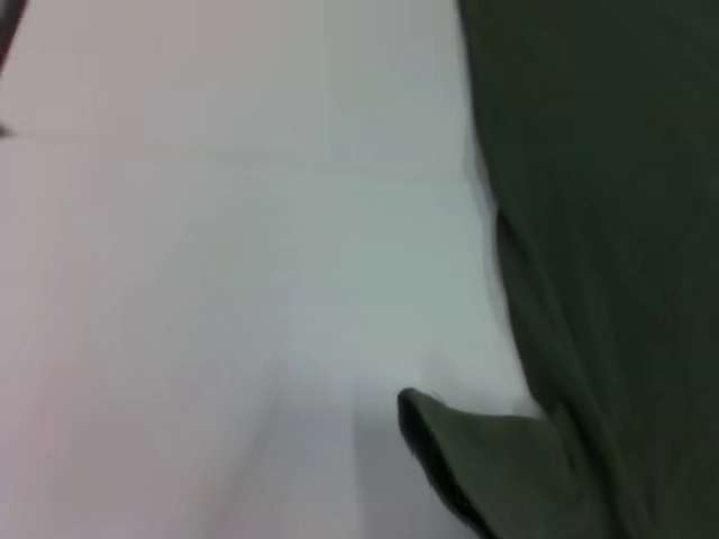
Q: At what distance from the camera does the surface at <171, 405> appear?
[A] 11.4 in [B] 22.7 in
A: A
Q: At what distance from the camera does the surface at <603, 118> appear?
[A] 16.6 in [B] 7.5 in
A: A
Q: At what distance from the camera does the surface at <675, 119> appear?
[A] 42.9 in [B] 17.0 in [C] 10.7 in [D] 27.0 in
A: B
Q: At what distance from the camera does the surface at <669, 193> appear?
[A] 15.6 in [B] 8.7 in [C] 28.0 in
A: A
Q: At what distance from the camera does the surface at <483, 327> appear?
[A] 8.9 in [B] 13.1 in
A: B
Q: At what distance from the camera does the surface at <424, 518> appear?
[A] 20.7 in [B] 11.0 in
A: B
